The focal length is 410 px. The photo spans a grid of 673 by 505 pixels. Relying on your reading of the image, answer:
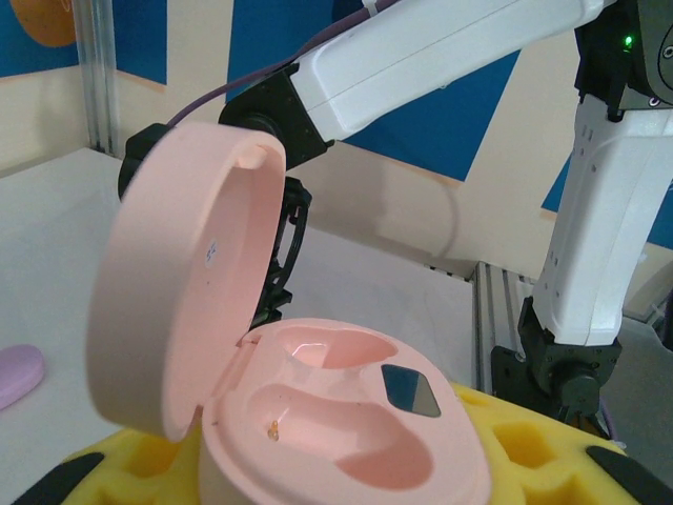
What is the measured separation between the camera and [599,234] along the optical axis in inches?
11.67

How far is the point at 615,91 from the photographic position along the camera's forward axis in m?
0.25

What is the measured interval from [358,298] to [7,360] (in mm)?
374

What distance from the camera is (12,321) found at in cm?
40.4

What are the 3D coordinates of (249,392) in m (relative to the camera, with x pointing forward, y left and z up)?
(0.073, 0.016, -0.025)

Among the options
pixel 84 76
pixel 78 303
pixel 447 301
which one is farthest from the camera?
pixel 84 76

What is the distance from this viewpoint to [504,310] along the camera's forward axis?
61.3 centimetres

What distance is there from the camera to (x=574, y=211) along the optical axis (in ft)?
1.00

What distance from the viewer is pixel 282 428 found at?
0.231ft

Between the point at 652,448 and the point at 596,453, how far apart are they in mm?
545

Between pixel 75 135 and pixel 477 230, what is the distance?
72.8cm

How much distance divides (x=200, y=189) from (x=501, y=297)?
2.115 feet

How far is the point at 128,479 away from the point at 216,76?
71.9 cm

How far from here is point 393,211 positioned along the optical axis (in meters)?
0.71

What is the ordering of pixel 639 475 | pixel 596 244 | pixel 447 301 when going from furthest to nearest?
pixel 447 301 > pixel 596 244 > pixel 639 475

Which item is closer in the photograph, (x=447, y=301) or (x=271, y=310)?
(x=271, y=310)

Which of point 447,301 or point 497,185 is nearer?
point 447,301

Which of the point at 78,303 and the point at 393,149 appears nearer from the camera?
the point at 78,303

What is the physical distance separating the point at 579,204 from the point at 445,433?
0.28 meters

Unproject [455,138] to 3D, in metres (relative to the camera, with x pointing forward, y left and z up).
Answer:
(0.627, -0.180, 0.170)

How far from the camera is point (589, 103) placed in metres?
0.28

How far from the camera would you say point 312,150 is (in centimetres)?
27.3

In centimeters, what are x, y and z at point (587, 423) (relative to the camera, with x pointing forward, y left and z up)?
(45.2, -27.6, -19.1)
